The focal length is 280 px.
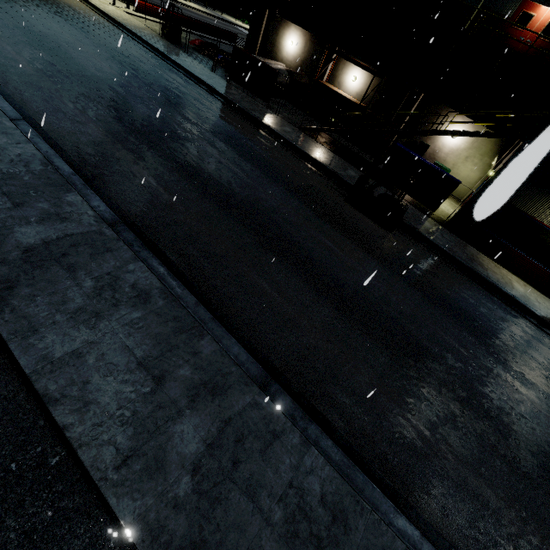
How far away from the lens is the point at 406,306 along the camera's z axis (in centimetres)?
903

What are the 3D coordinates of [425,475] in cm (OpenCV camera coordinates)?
(292, 389, 533)

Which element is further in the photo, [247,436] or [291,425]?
[291,425]

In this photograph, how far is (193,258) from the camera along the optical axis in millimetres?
7047

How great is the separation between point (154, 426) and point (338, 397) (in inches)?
141

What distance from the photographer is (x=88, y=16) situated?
63.0 feet

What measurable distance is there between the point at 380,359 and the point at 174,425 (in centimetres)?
507

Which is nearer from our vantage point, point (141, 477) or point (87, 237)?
point (141, 477)

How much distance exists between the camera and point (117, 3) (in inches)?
976

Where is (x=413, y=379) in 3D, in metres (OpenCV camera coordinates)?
(3.50, 2.64, 6.94)

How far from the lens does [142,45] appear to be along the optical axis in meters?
19.1

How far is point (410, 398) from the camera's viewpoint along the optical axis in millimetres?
6492

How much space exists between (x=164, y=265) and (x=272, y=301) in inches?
108

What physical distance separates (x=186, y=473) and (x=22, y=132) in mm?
9517

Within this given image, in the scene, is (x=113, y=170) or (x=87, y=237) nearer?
(x=87, y=237)

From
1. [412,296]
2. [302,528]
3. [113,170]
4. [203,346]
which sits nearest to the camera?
[302,528]

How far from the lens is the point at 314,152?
1580 centimetres

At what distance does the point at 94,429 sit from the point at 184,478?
1404 mm

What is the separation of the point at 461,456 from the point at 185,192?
1001 centimetres

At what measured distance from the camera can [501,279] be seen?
1291cm

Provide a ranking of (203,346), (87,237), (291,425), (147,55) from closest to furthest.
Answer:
(291,425) → (203,346) → (87,237) → (147,55)

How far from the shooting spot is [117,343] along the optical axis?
15.3ft

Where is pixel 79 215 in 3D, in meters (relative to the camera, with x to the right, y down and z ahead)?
(-4.47, -1.37, 6.29)
